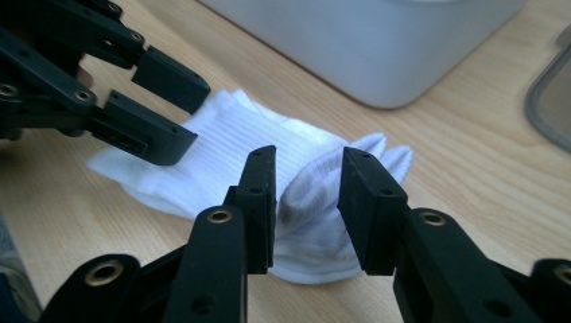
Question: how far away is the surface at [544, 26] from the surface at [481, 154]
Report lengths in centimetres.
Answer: ~16.2 centimetres

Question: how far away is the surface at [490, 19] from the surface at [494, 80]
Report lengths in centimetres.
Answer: ~4.3 centimetres

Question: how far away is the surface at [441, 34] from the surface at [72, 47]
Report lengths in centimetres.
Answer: ~18.9 centimetres

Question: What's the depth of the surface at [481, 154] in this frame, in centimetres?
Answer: Roughly 18.2 centimetres from the viewpoint.

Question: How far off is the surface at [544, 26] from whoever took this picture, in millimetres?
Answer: Estimated at 249 millimetres.

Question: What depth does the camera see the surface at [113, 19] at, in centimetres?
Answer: 16.1 centimetres, roughly.

